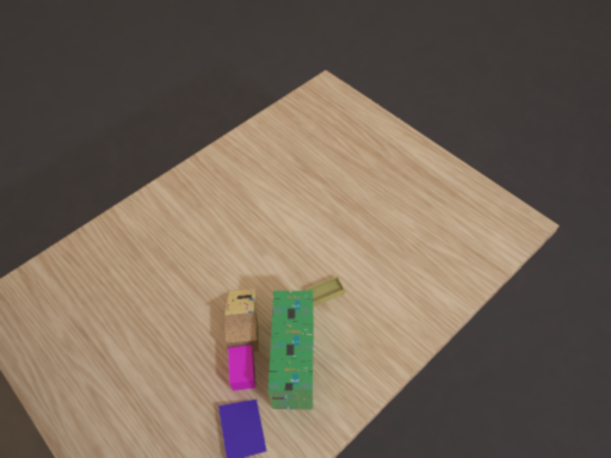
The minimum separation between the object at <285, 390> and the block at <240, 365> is 3.2 cm.
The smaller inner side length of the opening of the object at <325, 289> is 3.1 cm.
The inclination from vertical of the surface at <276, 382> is 90 degrees.
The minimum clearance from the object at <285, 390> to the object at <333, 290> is 1.9 cm.
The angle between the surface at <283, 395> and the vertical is 1 degree.
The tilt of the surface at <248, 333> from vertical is 90 degrees.
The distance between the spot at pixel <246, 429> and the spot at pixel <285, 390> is 12.8 cm.
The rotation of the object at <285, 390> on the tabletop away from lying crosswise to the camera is 89 degrees.
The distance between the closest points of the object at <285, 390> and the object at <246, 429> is 2.4 cm.
